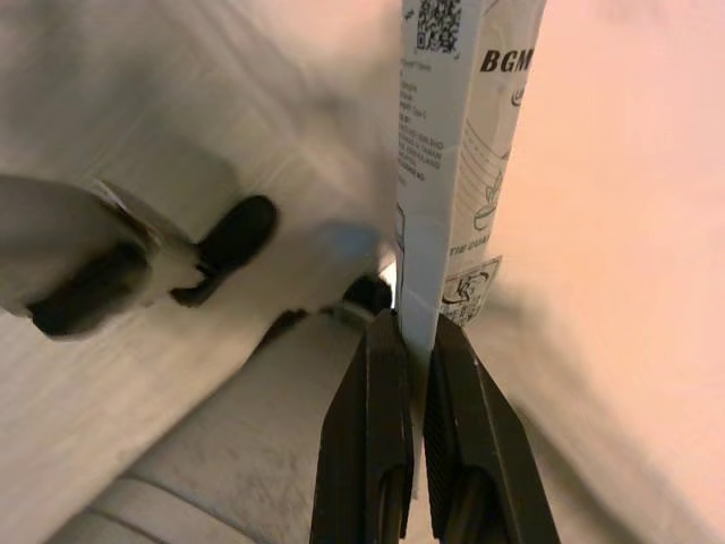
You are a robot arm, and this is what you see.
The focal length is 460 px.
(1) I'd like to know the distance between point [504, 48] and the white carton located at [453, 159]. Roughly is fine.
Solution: I get 2 cm.
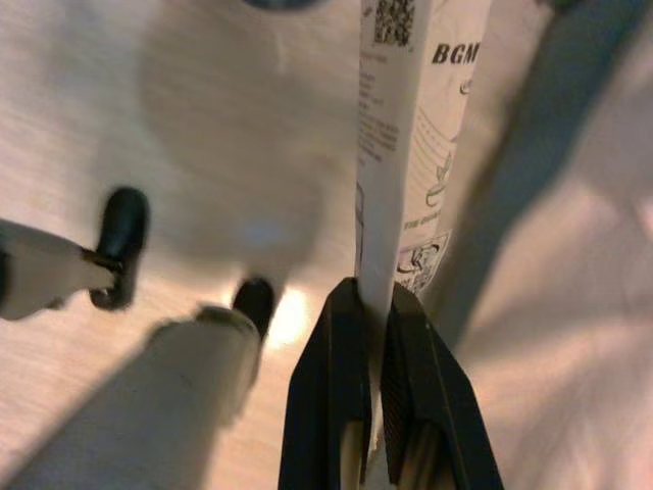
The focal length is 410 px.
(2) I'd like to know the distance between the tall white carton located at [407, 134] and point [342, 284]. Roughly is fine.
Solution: I get 4 cm.
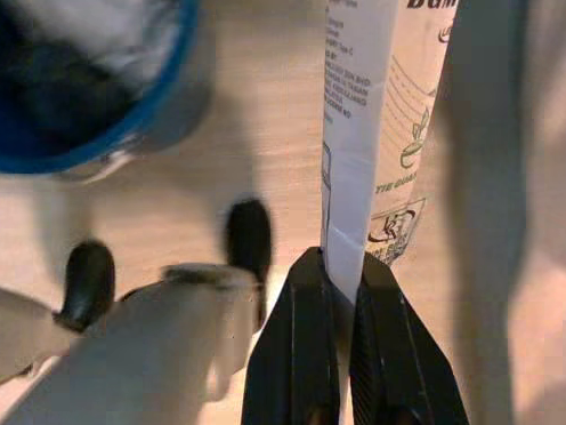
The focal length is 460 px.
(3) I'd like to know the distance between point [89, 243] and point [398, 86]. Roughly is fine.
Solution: I get 66 cm.
